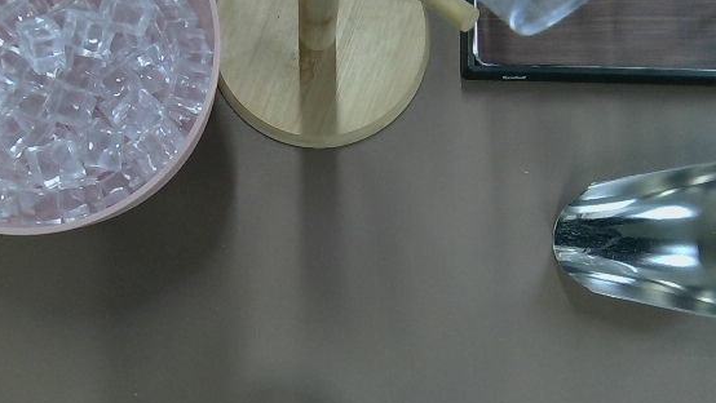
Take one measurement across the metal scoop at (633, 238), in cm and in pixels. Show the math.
Physical span ≈ 8.0 cm
Endpoints: (633, 176), (633, 301)
Apparent span = 301 − 176 = 125 px
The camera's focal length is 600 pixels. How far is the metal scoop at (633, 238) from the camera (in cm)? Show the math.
Distance = focal length × physical span ÷ apparent span = 600 × 8.0 ÷ 125 = 38.4 cm
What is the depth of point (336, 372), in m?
0.395
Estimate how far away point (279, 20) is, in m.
0.405
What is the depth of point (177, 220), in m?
0.402
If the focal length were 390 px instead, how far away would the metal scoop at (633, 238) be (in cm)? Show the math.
Distance = focal length × physical span ÷ apparent span = 390 × 8.0 ÷ 125 = 25.0 cm
